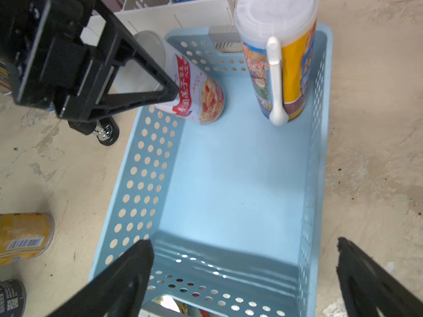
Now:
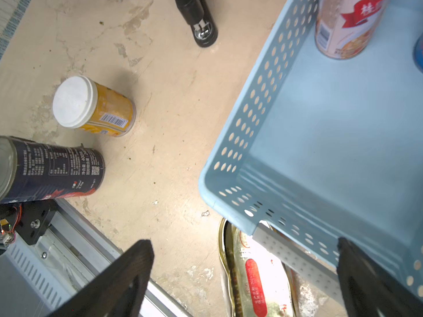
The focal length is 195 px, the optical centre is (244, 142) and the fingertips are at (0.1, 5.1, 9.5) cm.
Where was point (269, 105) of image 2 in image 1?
[166, 180]
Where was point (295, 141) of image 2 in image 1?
[194, 204]
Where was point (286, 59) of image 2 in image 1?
[166, 141]
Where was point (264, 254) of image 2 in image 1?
out of view
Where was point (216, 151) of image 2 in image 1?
[101, 248]
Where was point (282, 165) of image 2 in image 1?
[189, 230]
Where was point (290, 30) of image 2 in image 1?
[156, 122]
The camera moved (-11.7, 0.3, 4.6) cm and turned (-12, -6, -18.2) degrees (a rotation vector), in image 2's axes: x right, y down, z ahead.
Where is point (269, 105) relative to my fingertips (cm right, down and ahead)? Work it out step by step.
Match in image 1: (166, 180)
Lens distortion: small
Corrected for the turn = (166, 180) rotated by (12, 6, 18.2) degrees = (188, 117)
Parallax in x = 188 − 269 = -81 px
Pixels from centre = 188 − 244 = -56 px
Depth = (focal length × move right − pixels from centre × move ahead) / parallax = (195 × (-11.7) − (-56) × 4.6) / (-81) = (-2281.5 − (-257.6)) / (-81) = -2023.9 / (-81) = 25.0 cm
Right of the camera ≈ 3.3 cm
Down from the camera ≈ -4.5 cm
Offset = (right, down, depth) − fingertips = (3.3, -4.5, 25.0) − (0.1, 5.1, 9.5) = (3.2, -9.6, 15.5) cm
Is that point where the fingertips would close? no
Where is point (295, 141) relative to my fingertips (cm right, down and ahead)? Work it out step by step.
Match in image 1: (194, 204)
Lens distortion: small
Corrected for the turn = (194, 204) rotated by (12, 6, 18.2) degrees = (207, 147)
Parallax in x = 207 − 295 = -88 px
Pixels from centre = 207 − 244 = -37 px
Depth = (focal length × move right − pixels from centre × move ahead) / parallax = (195 × (-11.7) − (-37) × 4.6) / (-88) = (-2281.5 − (-170.2)) / (-88) = -2111.3 / (-88) = 24.0 cm
Right of the camera = (x − centre x) × depth / focal length = (295 − 244) × 24.0 / 195 = 6.3 cm
Down from the camera = (y − centre y) × depth / focal length = (141 − 142) × 24.0 / 195 = -0.1 cm
Offset = (right, down, depth) − fingertips = (6.3, -0.1, 24.0) − (0.1, 5.1, 9.5) = (6.2, -5.2, 14.5) cm
Is that point where the fingertips would close? no
